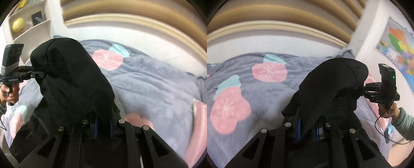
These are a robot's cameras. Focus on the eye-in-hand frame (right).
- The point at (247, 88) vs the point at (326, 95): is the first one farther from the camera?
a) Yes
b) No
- a
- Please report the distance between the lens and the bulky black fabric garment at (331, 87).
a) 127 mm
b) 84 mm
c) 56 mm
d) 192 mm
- b
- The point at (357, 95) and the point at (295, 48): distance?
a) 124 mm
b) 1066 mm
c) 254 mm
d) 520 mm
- d
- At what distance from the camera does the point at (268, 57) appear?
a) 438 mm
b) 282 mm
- a
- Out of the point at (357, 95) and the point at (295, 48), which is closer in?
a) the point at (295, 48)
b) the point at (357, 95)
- b
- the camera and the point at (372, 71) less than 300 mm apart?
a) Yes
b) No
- b
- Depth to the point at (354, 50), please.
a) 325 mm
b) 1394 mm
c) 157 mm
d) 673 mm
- d
